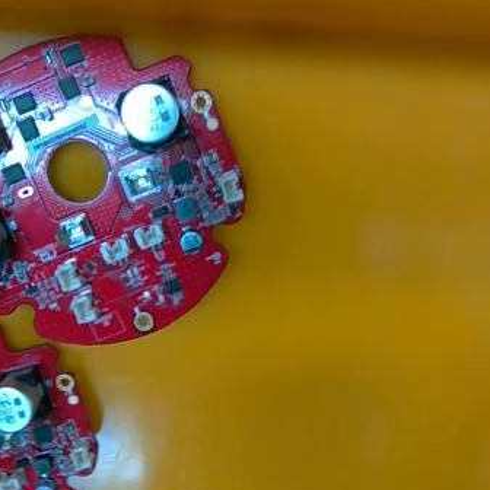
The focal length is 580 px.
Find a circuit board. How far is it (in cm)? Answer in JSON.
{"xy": [150, 244], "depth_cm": 17.1}
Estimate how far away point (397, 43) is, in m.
0.171
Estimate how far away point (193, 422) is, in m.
0.219
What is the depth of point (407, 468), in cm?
23.9
